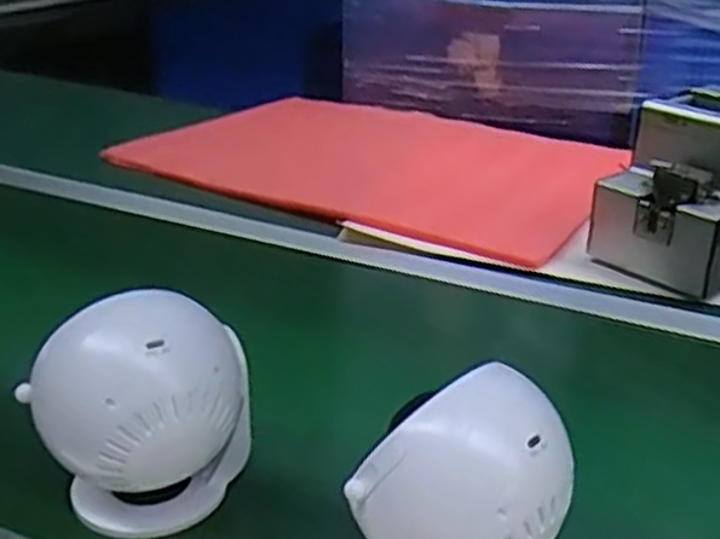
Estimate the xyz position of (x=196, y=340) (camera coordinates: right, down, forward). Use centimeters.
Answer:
(-8.4, 3.6, 45.2)

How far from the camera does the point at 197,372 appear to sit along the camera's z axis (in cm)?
44.7

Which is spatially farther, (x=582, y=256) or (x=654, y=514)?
(x=654, y=514)

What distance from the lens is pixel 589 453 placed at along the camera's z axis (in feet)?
4.172

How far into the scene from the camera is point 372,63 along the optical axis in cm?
122.0

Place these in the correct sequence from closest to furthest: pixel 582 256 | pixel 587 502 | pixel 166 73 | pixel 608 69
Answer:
pixel 582 256 → pixel 608 69 → pixel 587 502 → pixel 166 73

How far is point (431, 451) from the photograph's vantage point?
383 mm

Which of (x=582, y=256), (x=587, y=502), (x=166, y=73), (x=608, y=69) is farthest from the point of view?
(x=166, y=73)

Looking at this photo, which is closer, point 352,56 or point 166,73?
point 352,56

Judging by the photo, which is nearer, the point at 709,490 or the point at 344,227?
the point at 344,227

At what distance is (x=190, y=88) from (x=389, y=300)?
937mm

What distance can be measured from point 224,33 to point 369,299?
97.5cm

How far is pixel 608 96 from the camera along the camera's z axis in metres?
1.127

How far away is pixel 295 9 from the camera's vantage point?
2.093m

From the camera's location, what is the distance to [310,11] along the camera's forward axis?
2106mm

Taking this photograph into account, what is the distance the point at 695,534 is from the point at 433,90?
28.03 inches

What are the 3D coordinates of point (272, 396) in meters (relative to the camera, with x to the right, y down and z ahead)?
(-0.130, 0.190, 1.310)

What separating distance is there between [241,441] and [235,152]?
25.23 inches

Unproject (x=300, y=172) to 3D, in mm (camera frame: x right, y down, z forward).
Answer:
(-74, -121, 1093)

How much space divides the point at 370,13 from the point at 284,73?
3.138 feet

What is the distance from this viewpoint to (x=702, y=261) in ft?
2.414

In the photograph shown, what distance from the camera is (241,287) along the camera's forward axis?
1.278 m

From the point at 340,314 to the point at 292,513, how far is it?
12.33 inches
